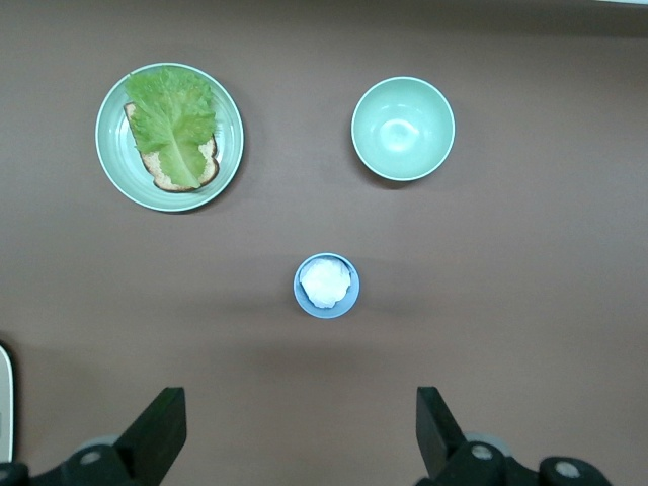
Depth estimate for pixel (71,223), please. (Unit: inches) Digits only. 21.9
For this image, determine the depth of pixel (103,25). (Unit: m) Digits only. 0.540
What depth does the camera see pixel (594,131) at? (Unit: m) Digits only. 0.567
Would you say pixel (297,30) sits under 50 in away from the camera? Yes.
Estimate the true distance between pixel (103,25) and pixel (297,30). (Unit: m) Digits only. 0.268
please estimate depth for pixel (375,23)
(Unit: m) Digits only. 0.549
